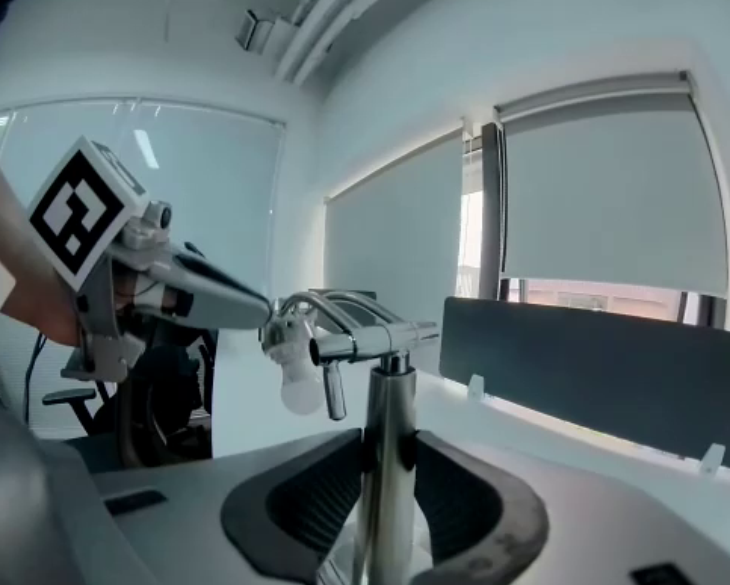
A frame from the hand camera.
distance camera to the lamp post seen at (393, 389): 0.090 metres
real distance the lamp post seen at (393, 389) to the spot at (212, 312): 0.147 metres
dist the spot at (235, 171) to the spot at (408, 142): 1.277 metres
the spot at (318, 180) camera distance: 1.692 metres
